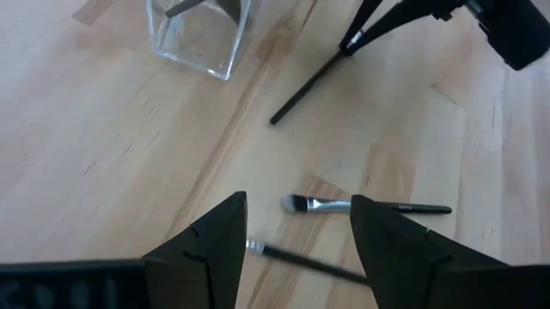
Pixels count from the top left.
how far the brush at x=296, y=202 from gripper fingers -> 2.8in
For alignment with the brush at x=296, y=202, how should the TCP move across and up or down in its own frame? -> right 0.1in / down 1.3in
